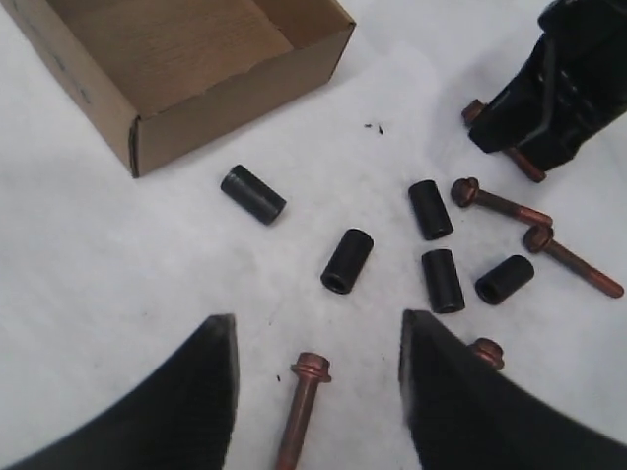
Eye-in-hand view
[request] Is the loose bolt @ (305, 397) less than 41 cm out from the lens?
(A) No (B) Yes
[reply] B
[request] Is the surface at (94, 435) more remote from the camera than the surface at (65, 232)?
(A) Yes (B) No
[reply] B
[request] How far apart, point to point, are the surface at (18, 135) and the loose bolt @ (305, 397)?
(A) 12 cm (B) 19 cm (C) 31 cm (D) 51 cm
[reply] B
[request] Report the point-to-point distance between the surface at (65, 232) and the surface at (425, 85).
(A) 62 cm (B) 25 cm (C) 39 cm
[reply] B
